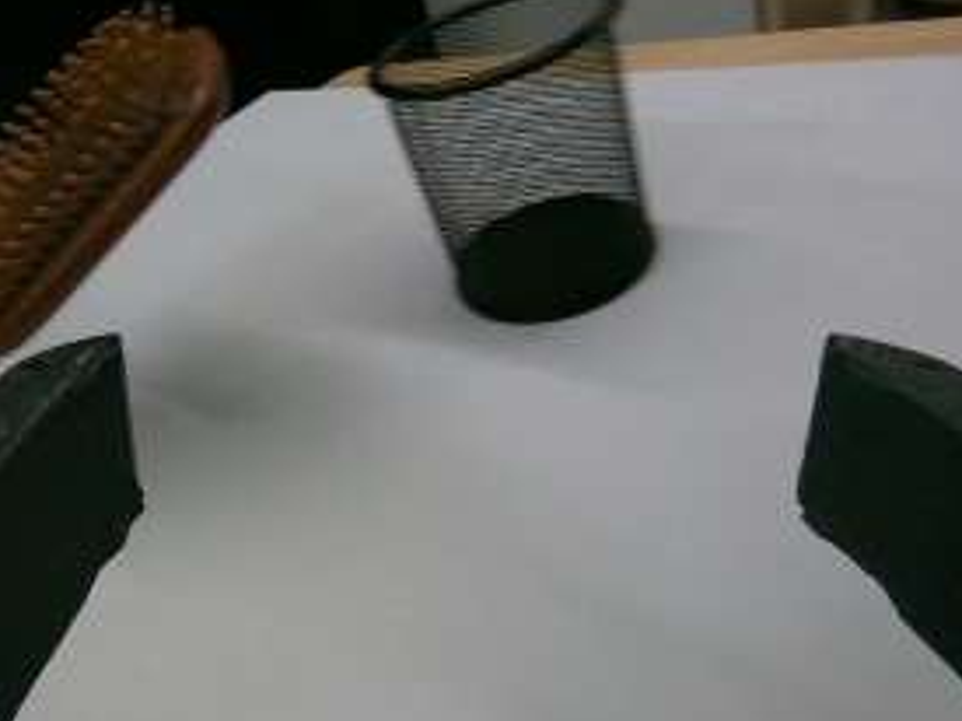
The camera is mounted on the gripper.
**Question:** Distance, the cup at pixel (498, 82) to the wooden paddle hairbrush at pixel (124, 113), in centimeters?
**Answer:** roughly 13 centimeters

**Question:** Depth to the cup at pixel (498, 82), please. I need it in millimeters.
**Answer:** roughly 230 millimeters

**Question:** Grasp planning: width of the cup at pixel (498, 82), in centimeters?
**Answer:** roughly 8 centimeters

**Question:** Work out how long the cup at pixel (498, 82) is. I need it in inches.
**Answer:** roughly 5 inches

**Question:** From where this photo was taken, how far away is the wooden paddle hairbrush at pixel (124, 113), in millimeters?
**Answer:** roughly 262 millimeters

